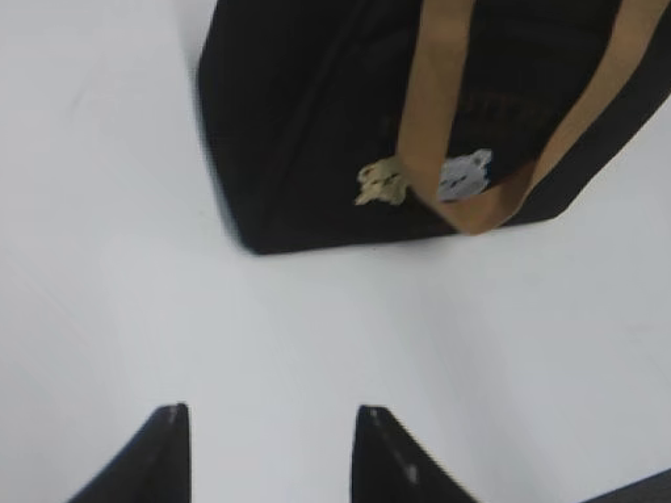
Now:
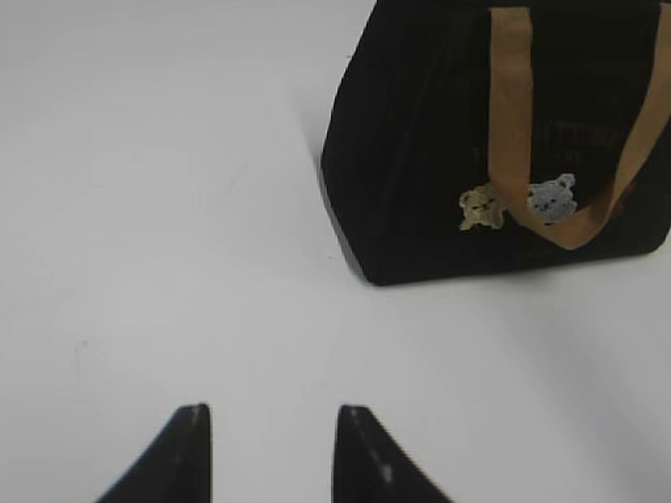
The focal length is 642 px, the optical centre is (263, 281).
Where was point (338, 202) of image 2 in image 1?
[215, 137]
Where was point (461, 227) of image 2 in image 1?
[356, 202]
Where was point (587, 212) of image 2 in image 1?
[498, 192]
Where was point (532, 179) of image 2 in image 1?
[446, 158]
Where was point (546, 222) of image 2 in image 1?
[451, 199]
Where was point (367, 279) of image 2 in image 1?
[244, 244]
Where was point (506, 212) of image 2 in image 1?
[409, 188]
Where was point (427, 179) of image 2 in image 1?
[322, 151]
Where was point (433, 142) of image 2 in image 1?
[334, 111]
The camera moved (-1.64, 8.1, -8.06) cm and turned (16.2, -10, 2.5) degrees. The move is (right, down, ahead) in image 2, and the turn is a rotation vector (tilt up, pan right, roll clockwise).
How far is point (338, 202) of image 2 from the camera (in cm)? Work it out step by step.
Match in image 1: (215, 137)
Lens distortion: small
Corrected for the turn = (215, 137) rotated by (-16.2, 10, -2.5) degrees = (326, 321)
Disparity in y = 321 - 202 = 119 px
Pixels from centre = 321 - 281 = 40 px
Depth = (focal length * move down - pixels from centre * move ahead) / disparity = (642 * 8.1 - 40 * (-8.06)) / 119 = (5200.2 - (-322.4)) / 119 = 5522.6 / 119 = 46.4 cm
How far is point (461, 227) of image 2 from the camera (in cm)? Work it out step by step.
Match in image 1: (356, 202)
Lens distortion: small
Corrected for the turn = (356, 202) rotated by (-16.2, 10, -2.5) degrees = (476, 379)
Disparity in y = 379 - 227 = 152 px
Pixels from centre = 379 - 281 = 98 px
Depth = (focal length * move down - pixels from centre * move ahead) / disparity = (642 * 8.1 - 98 * (-8.06)) / 152 = (5200.2 - (-789.88)) / 152 = 5990.08 / 152 = 39.4 cm
